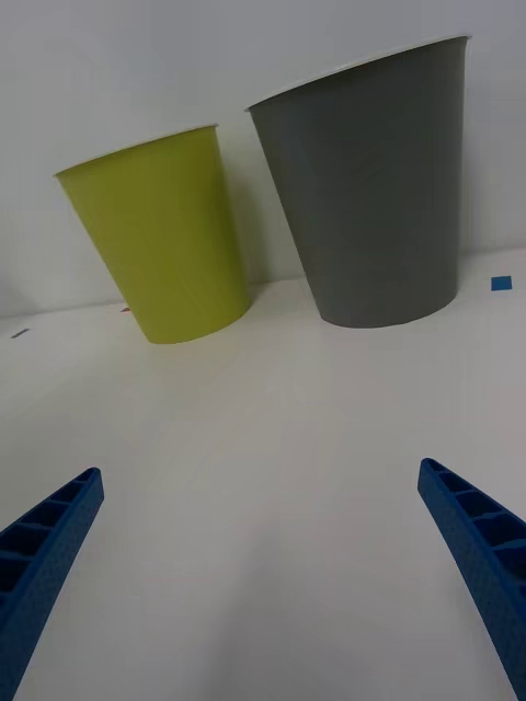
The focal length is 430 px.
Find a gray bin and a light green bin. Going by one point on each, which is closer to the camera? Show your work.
Gray bin: at (373, 197), depth ≈ 37.4 cm
Light green bin: at (171, 246), depth ≈ 48.7 cm
Depths: 37.4 < 48.7
Closer: gray bin
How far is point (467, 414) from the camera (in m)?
0.293
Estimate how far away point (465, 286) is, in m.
0.473
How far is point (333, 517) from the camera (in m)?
0.249
